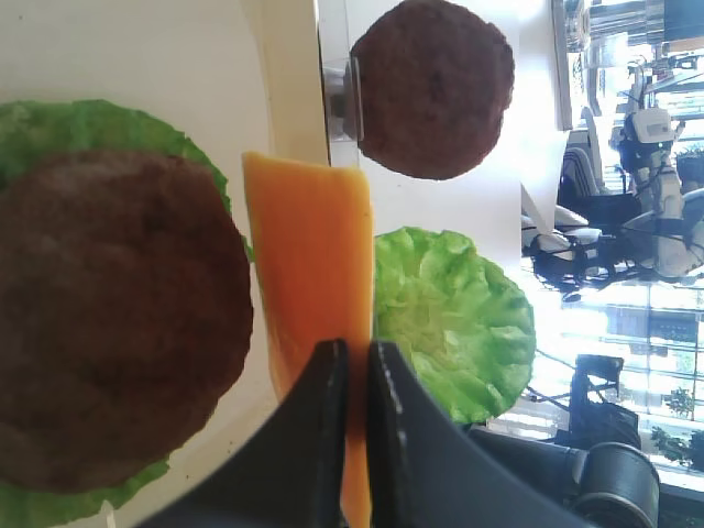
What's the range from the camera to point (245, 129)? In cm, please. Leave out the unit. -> 23.7
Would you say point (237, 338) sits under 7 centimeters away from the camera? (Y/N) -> N
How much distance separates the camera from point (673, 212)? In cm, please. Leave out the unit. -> 136.0
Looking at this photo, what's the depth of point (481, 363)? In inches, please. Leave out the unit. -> 11.9
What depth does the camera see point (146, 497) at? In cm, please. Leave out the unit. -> 20.2
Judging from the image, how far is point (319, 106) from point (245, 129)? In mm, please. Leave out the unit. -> 37
